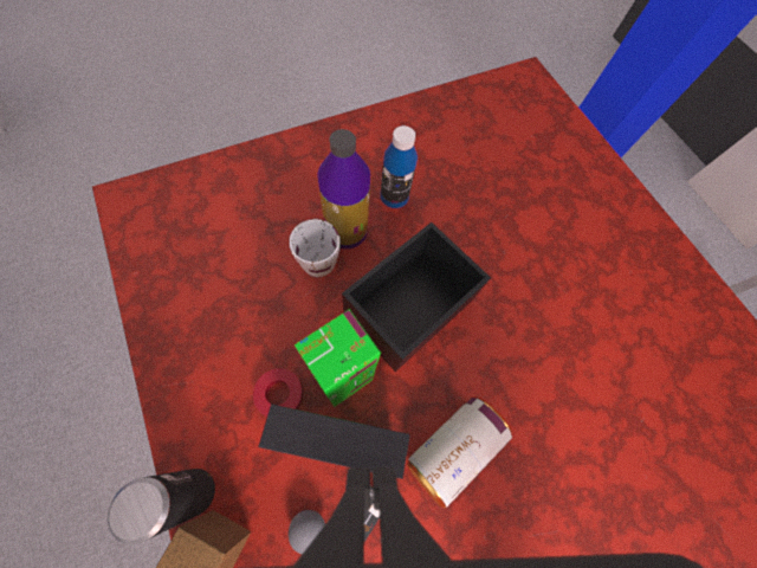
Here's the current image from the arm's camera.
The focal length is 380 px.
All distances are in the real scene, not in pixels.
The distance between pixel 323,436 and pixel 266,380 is 8 inches.
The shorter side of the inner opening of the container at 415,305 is 4 inches.
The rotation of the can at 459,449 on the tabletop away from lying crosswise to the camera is 40 deg.
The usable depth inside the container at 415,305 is 3 inches.
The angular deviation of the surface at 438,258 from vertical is 0 deg.
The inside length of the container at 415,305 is 6 inches.
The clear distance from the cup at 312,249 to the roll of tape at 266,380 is 6 inches.
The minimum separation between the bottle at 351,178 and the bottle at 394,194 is 2 inches.
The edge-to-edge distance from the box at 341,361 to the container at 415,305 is 1 inch.
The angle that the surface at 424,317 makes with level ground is 0 deg.
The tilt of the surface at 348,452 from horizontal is 0 deg.
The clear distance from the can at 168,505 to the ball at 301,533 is 4 inches.
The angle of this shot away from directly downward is 23 deg.
